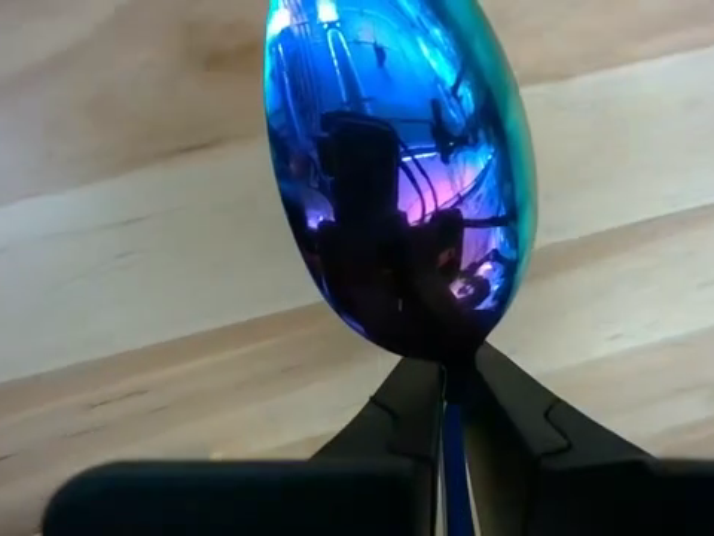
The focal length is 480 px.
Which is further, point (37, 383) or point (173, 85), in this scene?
point (37, 383)

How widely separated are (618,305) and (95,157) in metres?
0.145

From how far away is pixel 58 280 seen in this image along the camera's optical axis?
0.123m

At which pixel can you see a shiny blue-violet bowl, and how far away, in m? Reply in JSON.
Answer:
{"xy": [400, 166], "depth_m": 0.074}

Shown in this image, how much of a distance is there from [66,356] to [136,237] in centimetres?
4.0

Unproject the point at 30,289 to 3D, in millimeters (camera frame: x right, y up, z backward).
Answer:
(-78, -5, -123)

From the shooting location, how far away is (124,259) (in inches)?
4.80

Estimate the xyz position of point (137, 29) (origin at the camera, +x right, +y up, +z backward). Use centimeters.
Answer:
(-4.3, 4.8, -10.0)

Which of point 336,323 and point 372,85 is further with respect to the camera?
point 336,323

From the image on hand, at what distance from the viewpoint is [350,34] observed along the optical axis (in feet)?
0.230

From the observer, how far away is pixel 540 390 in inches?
2.98

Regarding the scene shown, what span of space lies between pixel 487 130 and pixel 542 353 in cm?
9.5

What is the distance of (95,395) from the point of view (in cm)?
13.9

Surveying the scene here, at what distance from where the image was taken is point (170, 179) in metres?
0.114

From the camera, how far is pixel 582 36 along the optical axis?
0.349 ft

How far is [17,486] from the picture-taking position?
151 mm

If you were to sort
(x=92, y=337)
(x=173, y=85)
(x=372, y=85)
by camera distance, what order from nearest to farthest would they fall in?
1. (x=372, y=85)
2. (x=173, y=85)
3. (x=92, y=337)

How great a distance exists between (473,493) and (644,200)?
0.309ft
